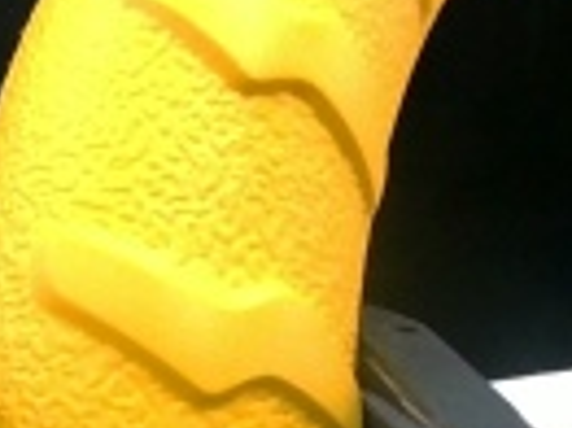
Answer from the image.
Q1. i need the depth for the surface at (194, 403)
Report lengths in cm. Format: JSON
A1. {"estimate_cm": 7.5}

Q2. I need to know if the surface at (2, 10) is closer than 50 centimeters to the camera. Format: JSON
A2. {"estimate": false}

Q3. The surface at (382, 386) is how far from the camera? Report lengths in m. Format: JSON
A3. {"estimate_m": 0.088}

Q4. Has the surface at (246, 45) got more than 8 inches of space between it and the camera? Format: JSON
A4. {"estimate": false}

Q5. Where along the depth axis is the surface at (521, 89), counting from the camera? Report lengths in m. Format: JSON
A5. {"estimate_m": 1.315}

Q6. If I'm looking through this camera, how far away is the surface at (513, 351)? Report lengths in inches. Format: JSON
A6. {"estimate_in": 57.3}

